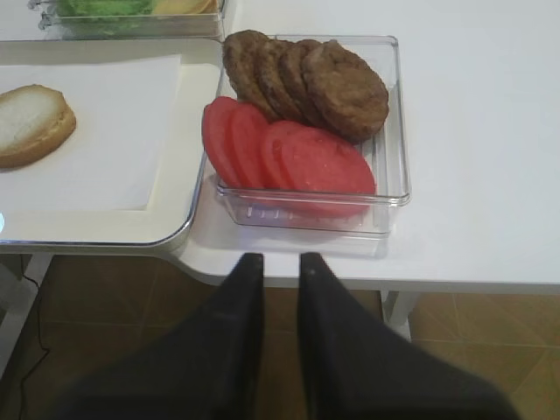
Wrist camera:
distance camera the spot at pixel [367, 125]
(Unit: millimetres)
347 mm
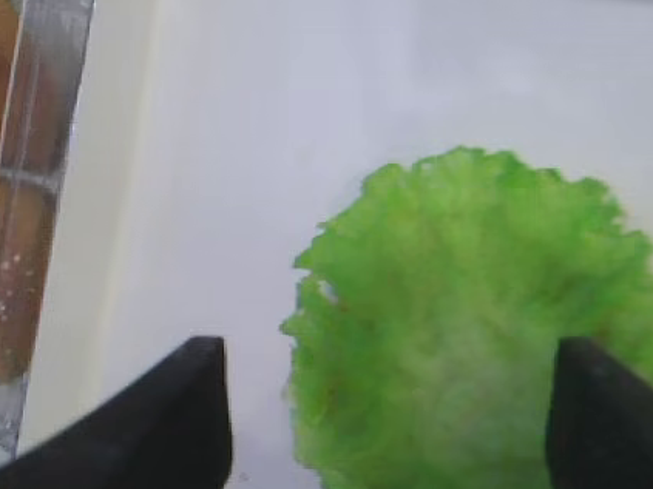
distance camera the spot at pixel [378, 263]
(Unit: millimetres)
209 mm
